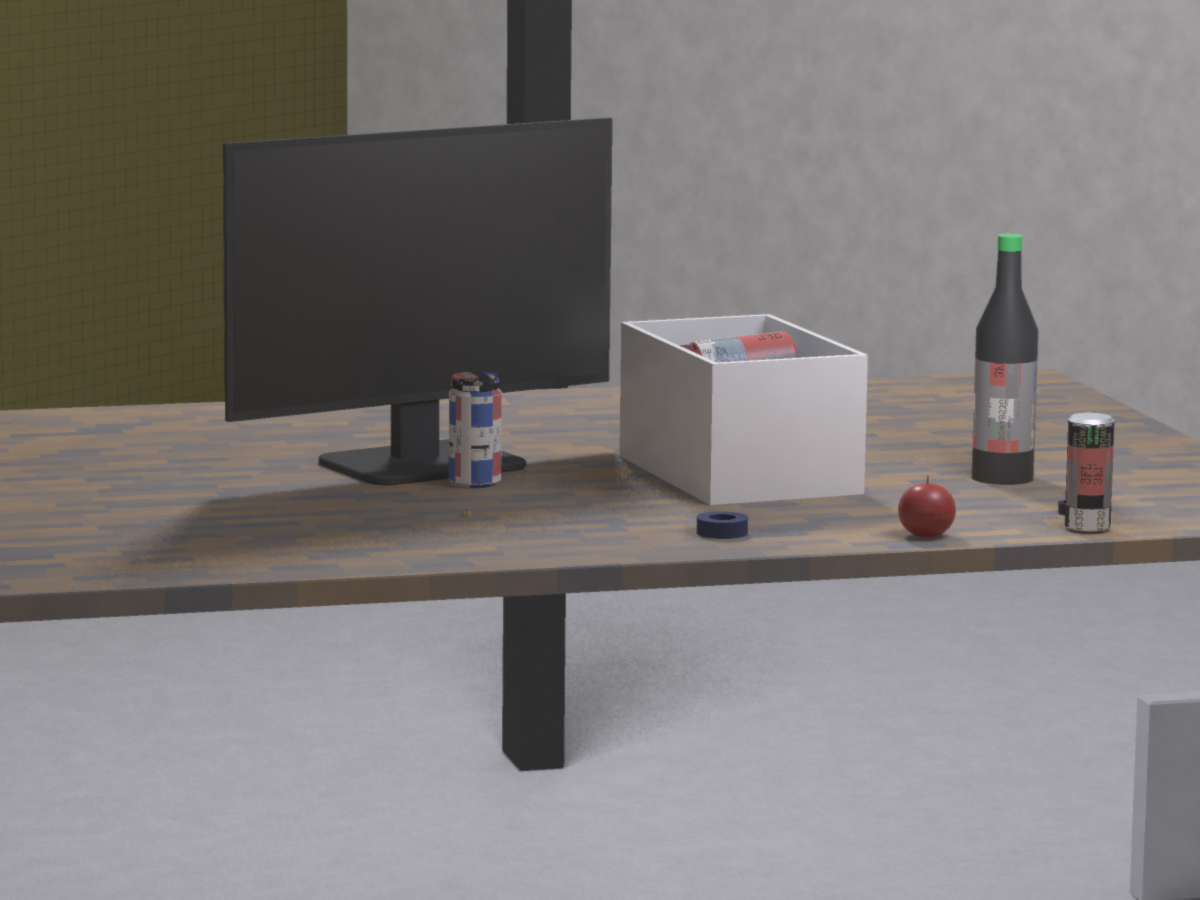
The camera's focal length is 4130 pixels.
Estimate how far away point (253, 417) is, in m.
4.96
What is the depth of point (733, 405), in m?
4.88
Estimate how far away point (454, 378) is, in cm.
495.9
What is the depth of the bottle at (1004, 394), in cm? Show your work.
Real size ≈ 30.4 cm
Edge pixels: (1002, 484), (1010, 234)
Size in pixels = √((1010 - 1002)² + (484 - 234)²) = 250 px
Depth = focal length · real size / size in pixels = 4130 · 30.4 / 250 = 502.2 cm
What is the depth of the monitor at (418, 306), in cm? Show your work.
Real size ≈ 42.6 cm
Edge pixels: (417, 130), (420, 481)
Size in pixels = √((420 - 417)² + (481 - 130)²) = 351 px
Depth = focal length · real size / size in pixels = 4130 · 42.6 / 351 = 501.2 cm
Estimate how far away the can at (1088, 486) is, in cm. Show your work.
Real size ≈ 14.0 cm
Edge pixels: (1087, 533), (1091, 413)
Size in pixels = √((1091 - 1087)² + (533 - 413)²) = 120 px
Depth = focal length · real size / size in pixels = 4130 · 14.0 / 120 = 481.8 cm
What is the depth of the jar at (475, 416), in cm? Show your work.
Real size ≈ 13.9 cm
Edge pixels: (475, 372), (475, 487)
Size in pixels = 487 - 372 = 115 px
Depth = focal length · real size / size in pixels = 4130 · 13.9 / 115 = 499.2 cm
